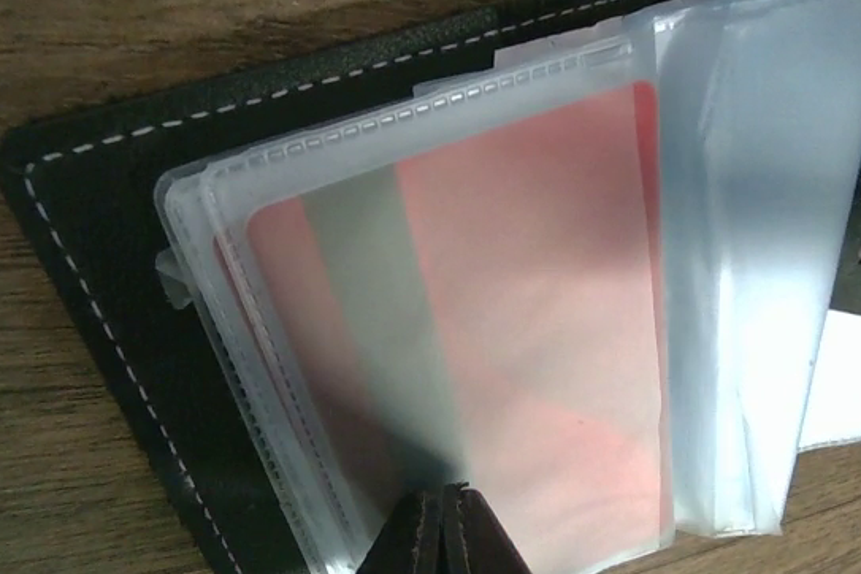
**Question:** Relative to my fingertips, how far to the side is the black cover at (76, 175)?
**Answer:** Left 3.9 cm

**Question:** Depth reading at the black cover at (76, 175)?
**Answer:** 6.6 cm

